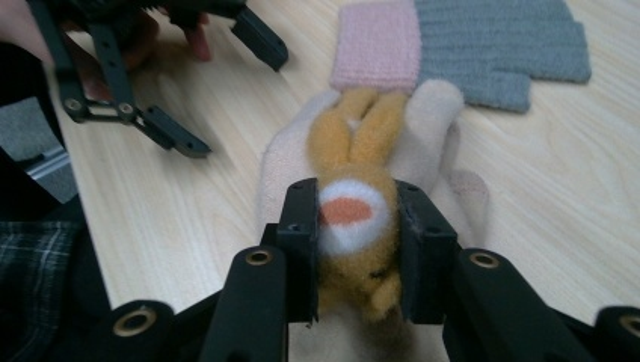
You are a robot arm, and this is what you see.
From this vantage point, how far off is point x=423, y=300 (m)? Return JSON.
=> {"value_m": 0.072}
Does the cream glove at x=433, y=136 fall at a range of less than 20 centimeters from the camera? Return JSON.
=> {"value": true}
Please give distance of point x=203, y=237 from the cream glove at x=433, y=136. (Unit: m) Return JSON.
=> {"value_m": 0.130}
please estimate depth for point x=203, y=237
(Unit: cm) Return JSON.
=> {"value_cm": 18.0}
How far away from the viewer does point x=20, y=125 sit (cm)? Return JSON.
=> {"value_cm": 117.4}
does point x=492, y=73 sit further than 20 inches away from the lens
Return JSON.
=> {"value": false}
